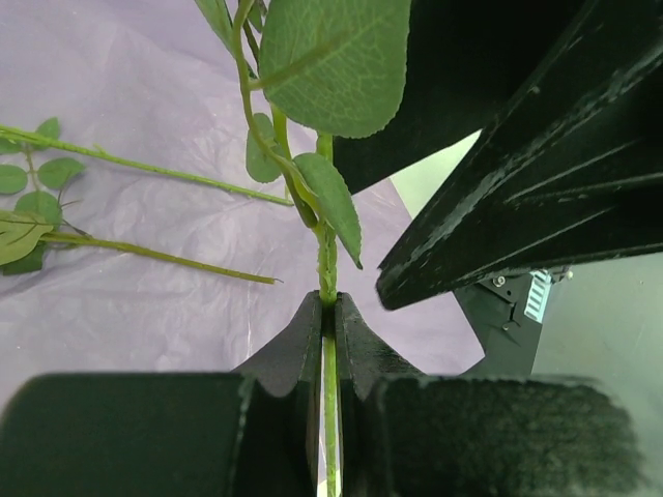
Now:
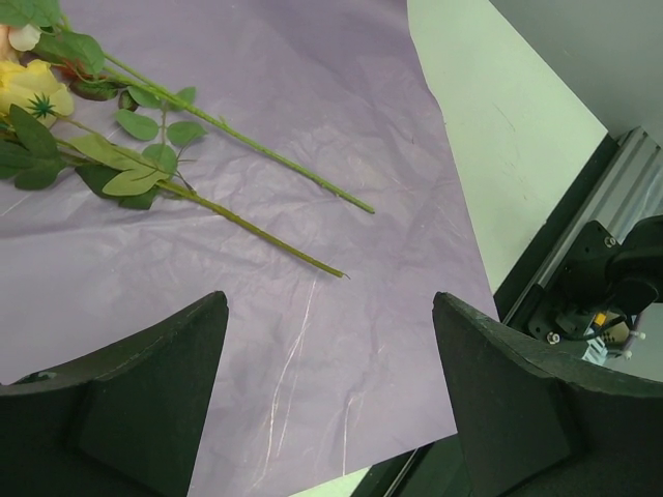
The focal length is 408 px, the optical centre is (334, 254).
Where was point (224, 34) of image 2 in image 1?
[74, 48]
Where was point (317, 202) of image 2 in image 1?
[230, 209]
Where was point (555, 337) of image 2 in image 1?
[501, 278]
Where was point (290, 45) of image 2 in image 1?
[155, 43]
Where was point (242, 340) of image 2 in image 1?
hidden
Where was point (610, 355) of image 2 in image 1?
[554, 280]
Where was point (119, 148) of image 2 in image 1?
out of view
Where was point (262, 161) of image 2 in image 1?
[158, 181]
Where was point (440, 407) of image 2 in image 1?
hidden
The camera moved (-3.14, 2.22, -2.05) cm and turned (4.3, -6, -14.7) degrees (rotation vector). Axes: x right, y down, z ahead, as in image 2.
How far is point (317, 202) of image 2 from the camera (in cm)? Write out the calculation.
Same point in image 1: (230, 209)
Lens distortion: small
Corrected for the turn = (230, 209) rotated by (-4.3, 6, 14.7) degrees = (285, 221)
Shift in x = 285 − 317 = -32 px
Pixels from centre = 285 − 334 = -49 px
Depth = (focal length × move right − pixels from centre × move ahead) ÷ shift = (408 × (-3.14) − (-49) × (-2.05)) ÷ (-32) = (-1281.12 − 100.45) ÷ (-32) = -1381.57 ÷ (-32) = 43.2 cm
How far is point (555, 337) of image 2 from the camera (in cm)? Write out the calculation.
Same point in image 1: (501, 278)
Lens distortion: small
Corrected for the turn = (501, 278) rotated by (-4.3, 6, 14.7) degrees = (539, 361)
Shift in y = 361 − 337 = 24 px
Pixels from centre = 361 − 254 = 107 px
Depth = (focal length × move down − pixels from centre × move ahead) ÷ shift = (408 × 2.22 − 107 × (-2.05)) ÷ 24 = (905.76 − (-219.35)) ÷ 24 = 1125.11 ÷ 24 = 46.9 cm
